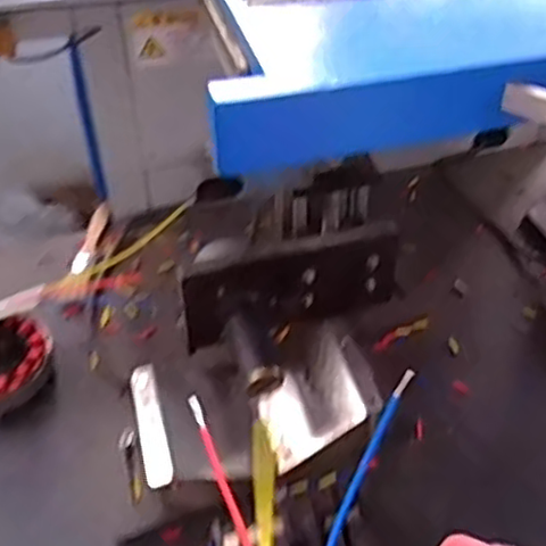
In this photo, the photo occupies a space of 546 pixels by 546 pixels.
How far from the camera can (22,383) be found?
0.675 metres

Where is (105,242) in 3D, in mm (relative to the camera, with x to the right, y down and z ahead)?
(-174, -37, 820)

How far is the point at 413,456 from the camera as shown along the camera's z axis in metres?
0.636

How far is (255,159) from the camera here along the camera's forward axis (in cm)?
39.2

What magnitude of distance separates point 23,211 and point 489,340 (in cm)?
105.9

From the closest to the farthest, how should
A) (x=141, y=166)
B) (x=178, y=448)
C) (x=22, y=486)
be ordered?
(x=178, y=448), (x=22, y=486), (x=141, y=166)

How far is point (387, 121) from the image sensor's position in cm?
40.8

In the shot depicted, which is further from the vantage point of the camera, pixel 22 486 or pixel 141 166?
pixel 141 166

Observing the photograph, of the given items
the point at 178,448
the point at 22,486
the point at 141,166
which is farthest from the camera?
the point at 141,166

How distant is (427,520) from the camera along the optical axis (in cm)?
59.8

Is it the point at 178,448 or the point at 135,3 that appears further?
the point at 135,3

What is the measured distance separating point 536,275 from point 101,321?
0.450 m

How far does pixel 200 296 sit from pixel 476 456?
0.886 ft

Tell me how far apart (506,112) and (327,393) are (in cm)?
30.2

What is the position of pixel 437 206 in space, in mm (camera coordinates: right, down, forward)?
(197, -79, 847)

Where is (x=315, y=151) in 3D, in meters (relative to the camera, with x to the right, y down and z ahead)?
(0.025, -0.069, 0.405)

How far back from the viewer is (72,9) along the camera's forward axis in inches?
25.36

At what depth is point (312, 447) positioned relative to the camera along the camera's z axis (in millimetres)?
601

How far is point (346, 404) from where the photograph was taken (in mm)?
605

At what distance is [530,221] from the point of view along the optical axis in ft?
2.700

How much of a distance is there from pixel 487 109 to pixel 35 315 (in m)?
0.466

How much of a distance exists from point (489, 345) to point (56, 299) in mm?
421
